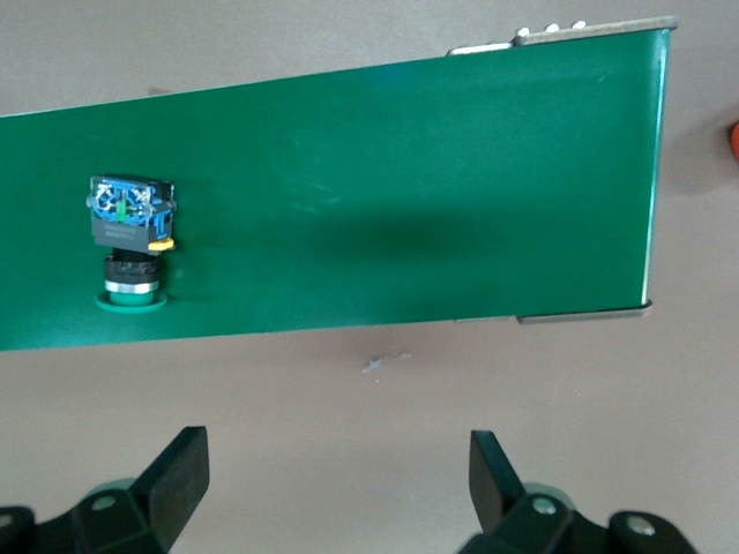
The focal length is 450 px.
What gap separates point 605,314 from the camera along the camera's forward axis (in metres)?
0.27

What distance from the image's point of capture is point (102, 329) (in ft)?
0.96

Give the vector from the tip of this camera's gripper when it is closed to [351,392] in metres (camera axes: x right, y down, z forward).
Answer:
(-0.007, 0.038, 0.219)

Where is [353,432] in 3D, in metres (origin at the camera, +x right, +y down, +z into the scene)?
(-0.017, 0.136, 0.396)

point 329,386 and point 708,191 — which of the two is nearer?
point 708,191

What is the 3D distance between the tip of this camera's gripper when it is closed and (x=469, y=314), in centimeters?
13.5

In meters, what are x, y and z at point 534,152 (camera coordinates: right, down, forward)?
(0.088, -0.069, 0.243)

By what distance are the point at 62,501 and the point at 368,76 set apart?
50.7 cm

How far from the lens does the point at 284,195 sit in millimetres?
259

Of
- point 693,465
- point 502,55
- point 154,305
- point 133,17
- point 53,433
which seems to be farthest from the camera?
point 53,433

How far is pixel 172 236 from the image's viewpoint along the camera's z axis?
271 mm

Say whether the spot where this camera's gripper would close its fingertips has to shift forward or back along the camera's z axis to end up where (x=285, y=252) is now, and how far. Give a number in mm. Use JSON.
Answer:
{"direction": "forward", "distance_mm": 105}

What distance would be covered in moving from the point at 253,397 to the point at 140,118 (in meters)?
0.24

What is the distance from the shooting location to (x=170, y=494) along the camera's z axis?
0.12 m

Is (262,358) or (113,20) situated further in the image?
(262,358)

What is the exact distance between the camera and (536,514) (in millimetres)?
101

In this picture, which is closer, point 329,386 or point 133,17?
point 133,17

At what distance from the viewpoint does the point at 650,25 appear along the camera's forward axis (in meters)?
0.22

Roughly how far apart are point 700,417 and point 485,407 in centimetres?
17.4

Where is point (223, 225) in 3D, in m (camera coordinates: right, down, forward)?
(-0.089, -0.032, 0.267)

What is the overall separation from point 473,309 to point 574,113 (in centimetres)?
12.2

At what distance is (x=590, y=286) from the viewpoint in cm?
26.4

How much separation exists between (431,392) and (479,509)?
0.24 metres

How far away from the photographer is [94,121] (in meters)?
0.25

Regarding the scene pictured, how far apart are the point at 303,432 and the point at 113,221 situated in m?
0.24

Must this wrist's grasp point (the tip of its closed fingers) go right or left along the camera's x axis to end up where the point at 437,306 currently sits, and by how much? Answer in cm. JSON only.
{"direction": "right", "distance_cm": 5.0}

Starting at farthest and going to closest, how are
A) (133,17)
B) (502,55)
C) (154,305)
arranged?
1. (133,17)
2. (154,305)
3. (502,55)
